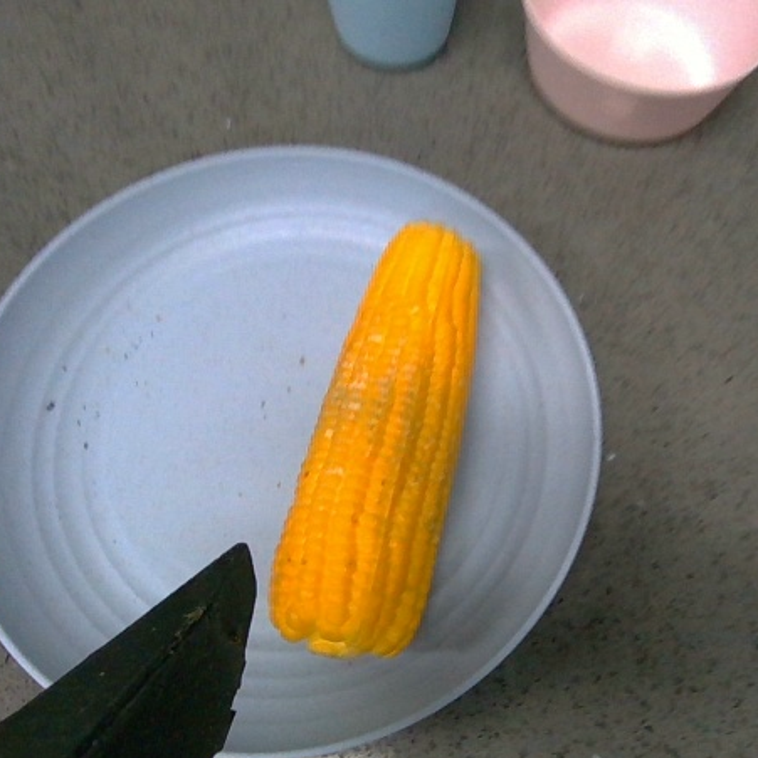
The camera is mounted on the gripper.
The arm's lateral step to align the jaws with the yellow-orange corn cob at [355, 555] is 39mm left.
Projected onto the approach axis, the distance from the fingertips to the yellow-orange corn cob comes to 71mm.
